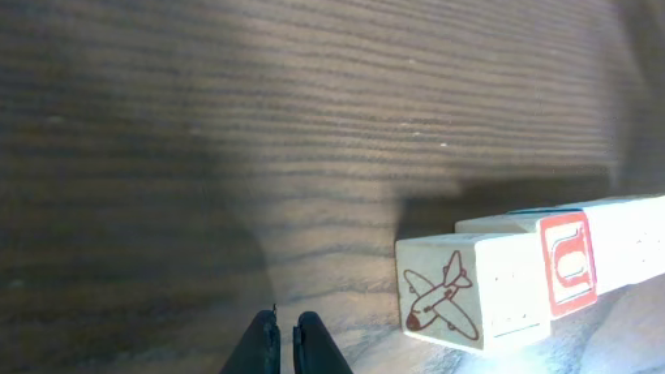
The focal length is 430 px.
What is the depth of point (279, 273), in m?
0.114
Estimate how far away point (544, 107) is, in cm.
19.5
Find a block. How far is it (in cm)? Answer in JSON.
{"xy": [471, 276], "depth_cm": 11.1}
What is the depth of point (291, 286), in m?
0.115
